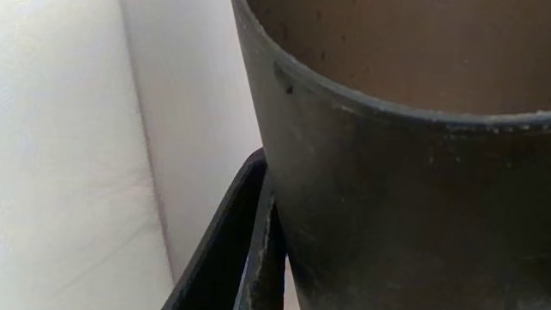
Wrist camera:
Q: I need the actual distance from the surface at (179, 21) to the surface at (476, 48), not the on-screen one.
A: Roughly 0.076 m.
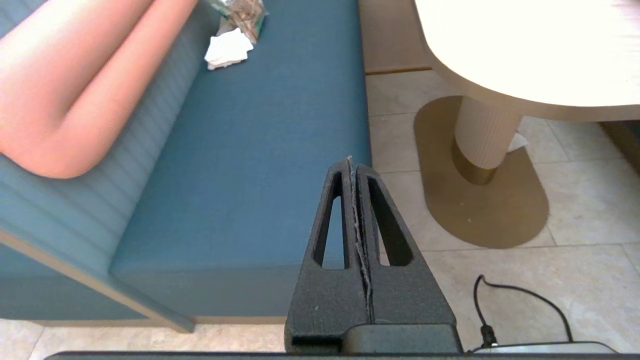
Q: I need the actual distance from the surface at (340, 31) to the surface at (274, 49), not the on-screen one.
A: Roughly 0.224 m.
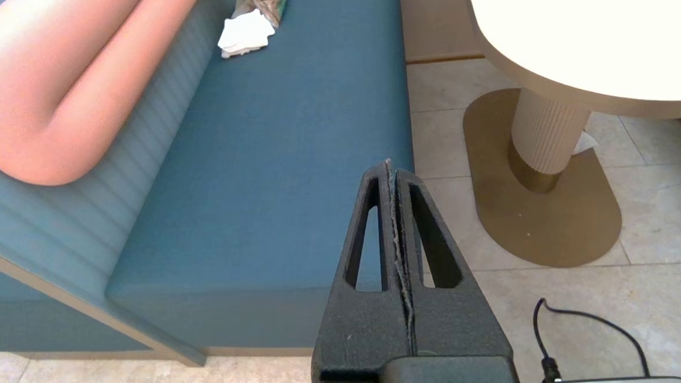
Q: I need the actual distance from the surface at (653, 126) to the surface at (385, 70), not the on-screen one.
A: Roughly 1.079 m.
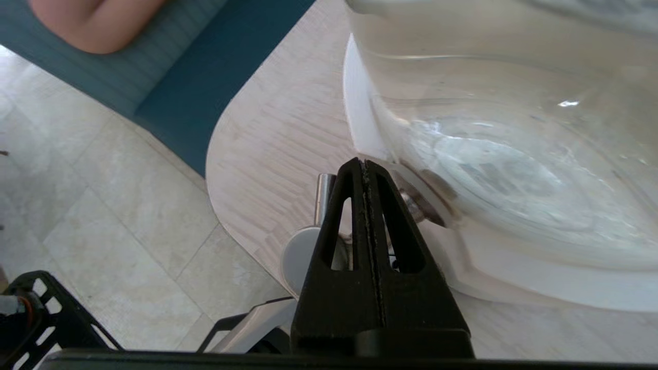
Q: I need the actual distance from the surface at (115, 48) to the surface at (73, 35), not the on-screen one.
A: Roughly 0.090 m.
